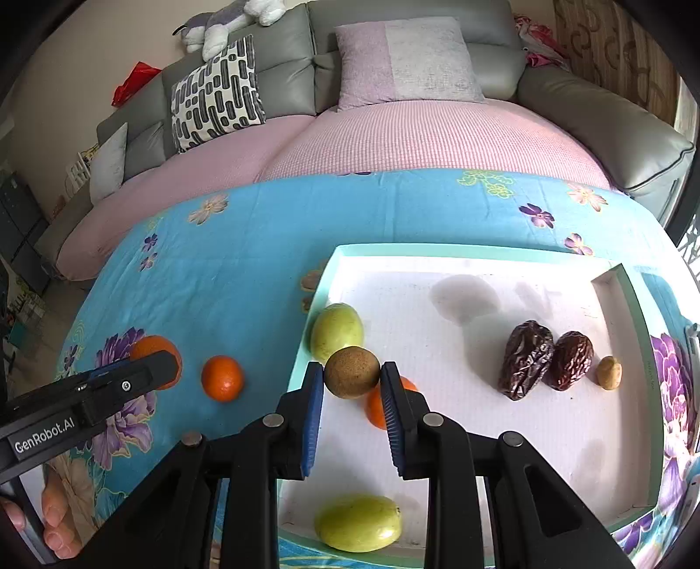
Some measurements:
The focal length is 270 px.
Could you estimate how far the point at (170, 170) is from the camera? Use cm. Roughly is fine. Say it as you would aloud.
=> sixty-six centimetres
If you measured from the camera, would the point at (542, 112) or the point at (460, 402) be closer?
=> the point at (460, 402)
How much extra distance from the camera does the point at (234, 129) have compared with the point at (347, 264)? Use cm. Roughly is fine. Say it as you would aloud.
=> forty-five centimetres
